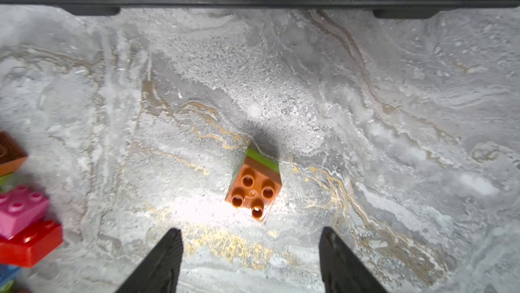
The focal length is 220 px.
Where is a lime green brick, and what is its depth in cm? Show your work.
Location: (251, 152)
Opposite edges: (247, 150), (279, 168)
Apparent size = √((279 - 247)² + (168 - 150)²) = 37 px
True size ≈ 3.1 cm
Distance from the camera = focal length × true size / apparent size = 220 × 3.1 / 37 = 18.4 cm
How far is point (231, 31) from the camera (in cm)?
17.9
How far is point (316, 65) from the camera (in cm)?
17.9
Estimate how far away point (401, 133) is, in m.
0.182
